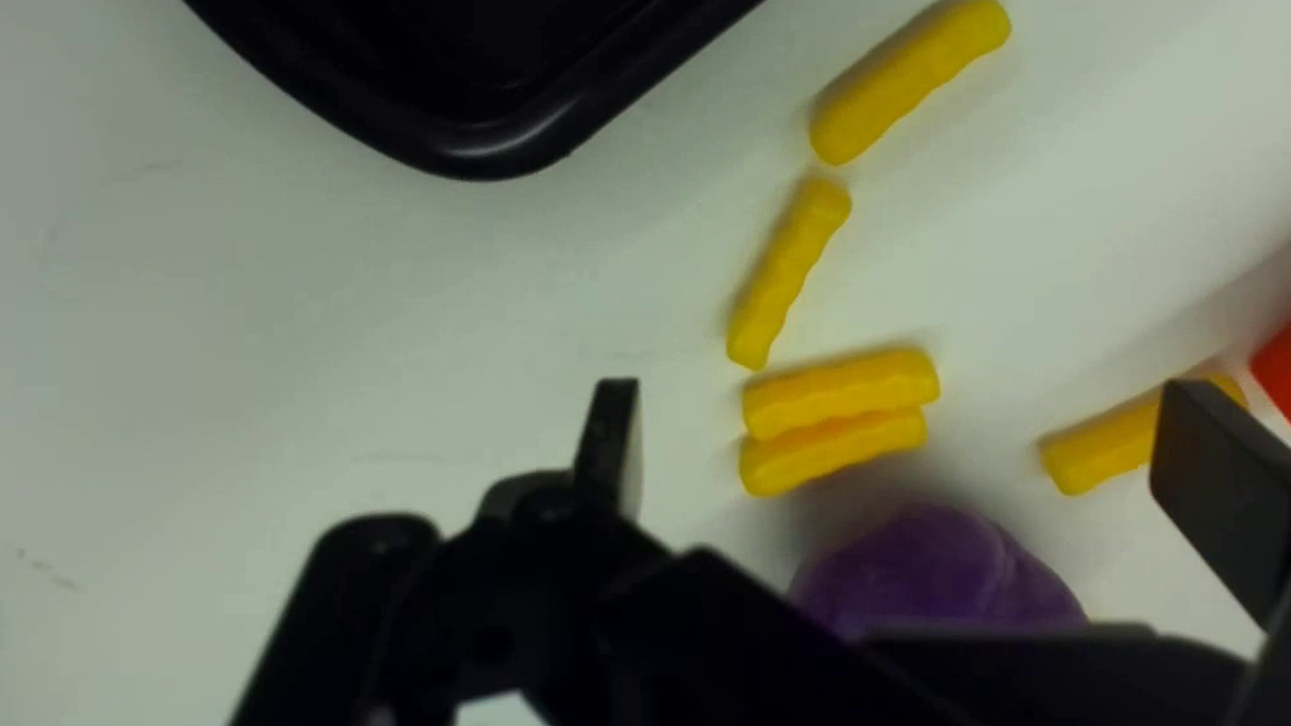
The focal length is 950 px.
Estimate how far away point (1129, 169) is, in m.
0.242
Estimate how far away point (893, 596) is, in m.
0.241
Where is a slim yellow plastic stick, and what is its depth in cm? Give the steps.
Location: (820, 205)
Edge pixels: (737, 361), (833, 183)
Size in the image = √((833 - 737)² + (361 - 183)²) = 202 px
Real size ≈ 5.4 cm
Distance = focal length × real size / size in the image = 950 × 5.4 / 202 = 25.4 cm
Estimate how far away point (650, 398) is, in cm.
27.1
